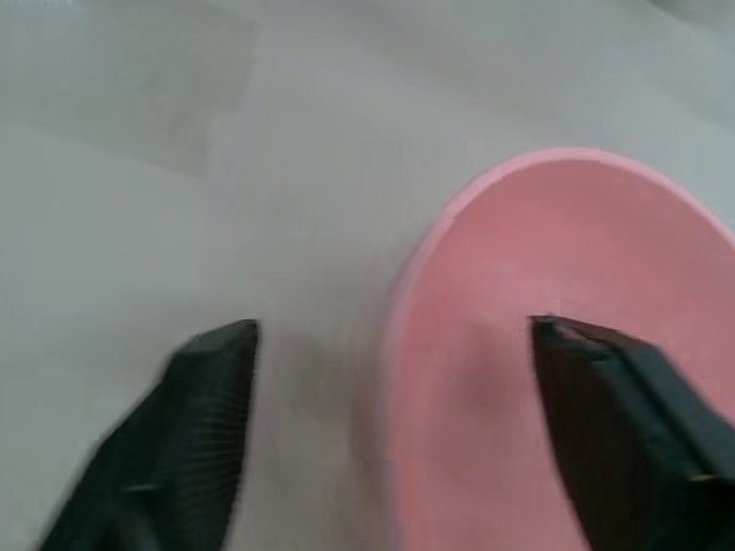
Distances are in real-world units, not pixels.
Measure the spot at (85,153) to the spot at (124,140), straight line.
1 centimeter
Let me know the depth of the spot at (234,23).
16 centimeters
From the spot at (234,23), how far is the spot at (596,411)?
15 centimeters
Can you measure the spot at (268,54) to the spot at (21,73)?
7 centimeters
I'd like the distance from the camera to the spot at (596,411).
7 centimeters
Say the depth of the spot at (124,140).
14 centimeters
